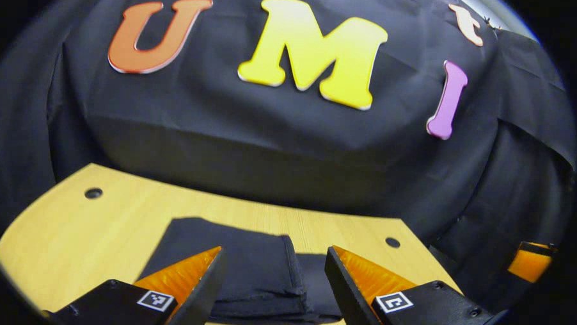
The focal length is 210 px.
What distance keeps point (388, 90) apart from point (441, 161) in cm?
35.3

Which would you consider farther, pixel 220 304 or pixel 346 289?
pixel 220 304

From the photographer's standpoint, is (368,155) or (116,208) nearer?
(116,208)

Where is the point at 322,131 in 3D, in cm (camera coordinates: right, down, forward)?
(8.3, -8.6, 49.4)

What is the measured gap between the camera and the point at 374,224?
58.3 cm

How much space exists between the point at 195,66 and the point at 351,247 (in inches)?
24.78

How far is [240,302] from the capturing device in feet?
0.73

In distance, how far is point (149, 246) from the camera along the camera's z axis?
268mm

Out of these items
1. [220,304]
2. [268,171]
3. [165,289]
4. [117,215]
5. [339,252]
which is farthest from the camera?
[268,171]

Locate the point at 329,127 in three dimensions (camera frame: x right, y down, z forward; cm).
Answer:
(10.1, -9.7, 49.2)

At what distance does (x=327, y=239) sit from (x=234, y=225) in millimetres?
225

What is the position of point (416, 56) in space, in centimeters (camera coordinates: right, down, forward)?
(38.0, -36.0, 43.9)

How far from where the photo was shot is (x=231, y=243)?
342 millimetres

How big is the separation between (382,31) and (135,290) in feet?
2.22

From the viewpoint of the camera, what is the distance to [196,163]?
491 millimetres

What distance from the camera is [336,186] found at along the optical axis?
56.6cm

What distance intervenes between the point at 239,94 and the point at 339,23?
335 mm

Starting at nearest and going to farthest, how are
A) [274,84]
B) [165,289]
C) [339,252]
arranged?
[165,289]
[339,252]
[274,84]

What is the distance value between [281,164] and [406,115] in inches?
15.31

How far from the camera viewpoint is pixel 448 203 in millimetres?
652

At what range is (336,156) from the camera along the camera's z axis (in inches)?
20.61

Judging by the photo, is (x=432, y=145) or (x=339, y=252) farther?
(x=432, y=145)

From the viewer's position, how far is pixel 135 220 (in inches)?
12.22
